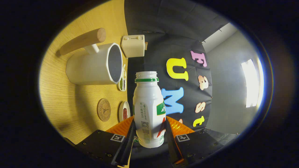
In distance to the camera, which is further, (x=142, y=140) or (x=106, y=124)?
(x=106, y=124)

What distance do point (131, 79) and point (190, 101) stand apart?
0.749 meters

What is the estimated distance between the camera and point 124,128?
0.092 meters

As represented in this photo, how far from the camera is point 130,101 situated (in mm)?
757

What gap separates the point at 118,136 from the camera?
0.214 feet

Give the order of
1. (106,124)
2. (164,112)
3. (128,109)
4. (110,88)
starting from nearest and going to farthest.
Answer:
(164,112) < (106,124) < (110,88) < (128,109)

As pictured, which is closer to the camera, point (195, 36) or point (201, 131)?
point (201, 131)

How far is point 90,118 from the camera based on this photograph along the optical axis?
0.124 meters

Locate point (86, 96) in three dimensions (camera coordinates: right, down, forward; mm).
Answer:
(-152, 26, 131)

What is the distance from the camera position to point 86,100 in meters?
0.128

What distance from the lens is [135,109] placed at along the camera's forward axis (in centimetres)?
10.7

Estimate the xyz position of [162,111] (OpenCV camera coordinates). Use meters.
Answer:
(0.017, 0.042, 0.108)

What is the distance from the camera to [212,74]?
0.899m

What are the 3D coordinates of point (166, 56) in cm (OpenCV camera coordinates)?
(18.3, -39.6, 79.8)

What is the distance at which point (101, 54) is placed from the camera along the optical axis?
0.080 m

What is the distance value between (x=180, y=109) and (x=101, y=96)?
844 mm

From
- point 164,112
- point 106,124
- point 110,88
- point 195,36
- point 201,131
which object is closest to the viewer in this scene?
point 201,131

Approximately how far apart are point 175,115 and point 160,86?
1.417 ft

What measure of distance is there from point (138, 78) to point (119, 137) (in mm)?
91

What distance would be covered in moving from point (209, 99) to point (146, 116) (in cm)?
118.3

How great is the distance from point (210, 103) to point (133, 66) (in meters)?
1.208

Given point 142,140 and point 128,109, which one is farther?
point 128,109

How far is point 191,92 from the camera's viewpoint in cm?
83.4
